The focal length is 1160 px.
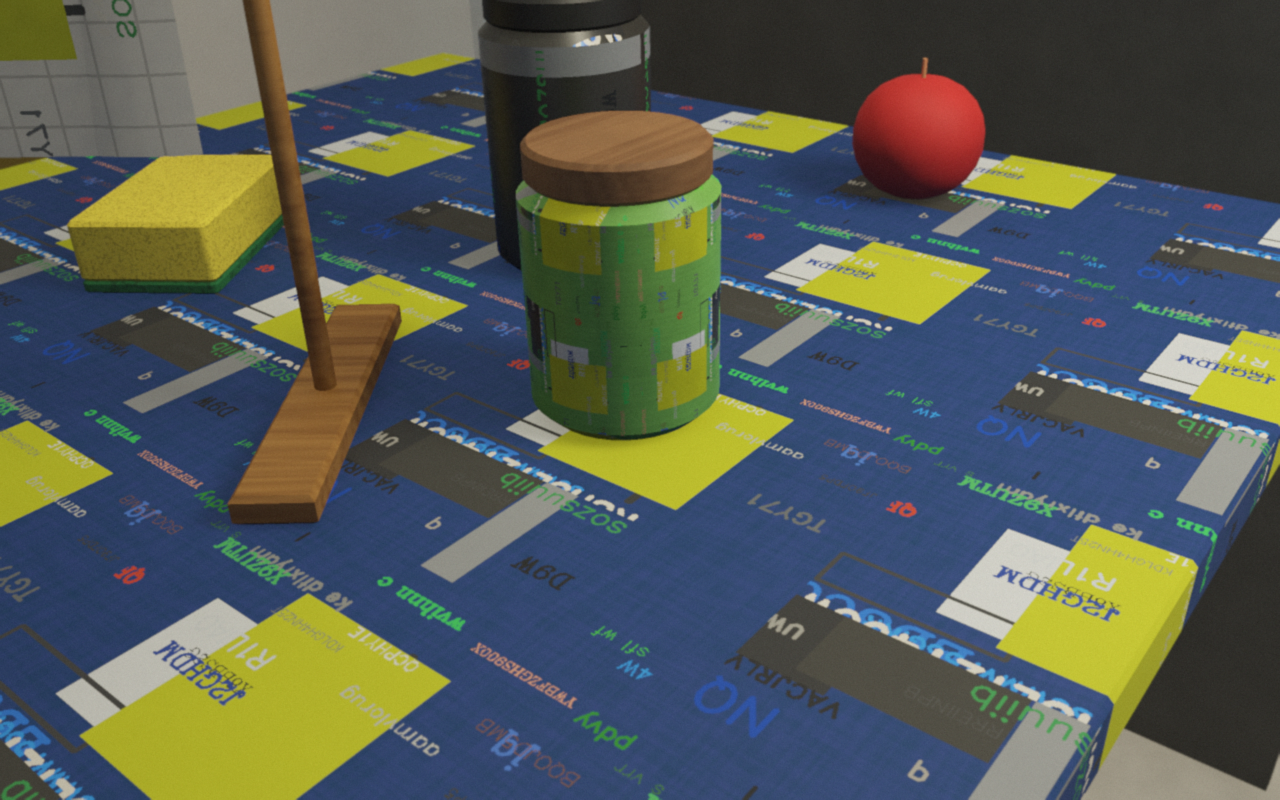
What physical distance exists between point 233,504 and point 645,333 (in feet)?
0.506

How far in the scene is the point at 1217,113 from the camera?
919 millimetres

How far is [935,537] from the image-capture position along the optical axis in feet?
1.268

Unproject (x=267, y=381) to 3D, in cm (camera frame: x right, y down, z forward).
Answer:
(-15.9, -0.8, 49.5)

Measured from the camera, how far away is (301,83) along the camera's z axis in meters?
2.601

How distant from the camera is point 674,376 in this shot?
43.1 centimetres

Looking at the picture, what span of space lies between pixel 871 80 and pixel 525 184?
755mm

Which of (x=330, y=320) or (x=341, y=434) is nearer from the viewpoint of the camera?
(x=341, y=434)

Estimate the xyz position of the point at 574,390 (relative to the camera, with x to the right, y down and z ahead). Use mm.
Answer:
(-24, -4, 433)

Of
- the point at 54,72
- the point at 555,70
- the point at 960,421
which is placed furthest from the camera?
the point at 555,70

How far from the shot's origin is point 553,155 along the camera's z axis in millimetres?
401

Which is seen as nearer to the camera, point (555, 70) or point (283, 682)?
point (283, 682)

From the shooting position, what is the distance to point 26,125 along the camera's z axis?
399 millimetres

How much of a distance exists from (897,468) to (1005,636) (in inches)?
3.67

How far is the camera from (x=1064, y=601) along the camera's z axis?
0.356 meters

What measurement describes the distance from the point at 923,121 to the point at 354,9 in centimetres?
221.7

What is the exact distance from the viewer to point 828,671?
33.2 cm
